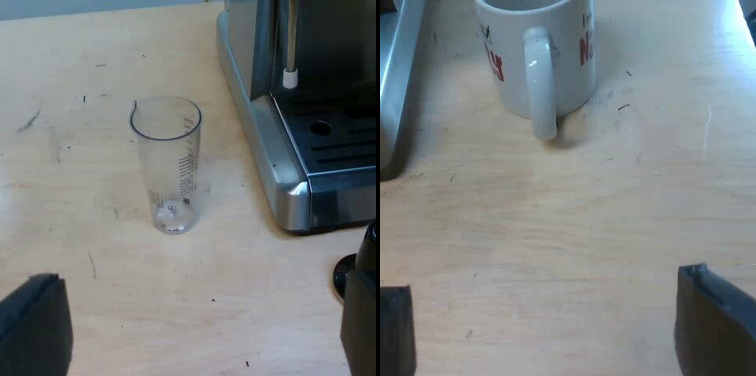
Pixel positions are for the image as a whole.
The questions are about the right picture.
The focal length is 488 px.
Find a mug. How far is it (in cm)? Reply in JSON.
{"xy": [541, 48], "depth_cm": 30.0}
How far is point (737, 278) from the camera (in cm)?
28.7
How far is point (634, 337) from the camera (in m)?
0.276
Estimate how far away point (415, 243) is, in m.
0.330
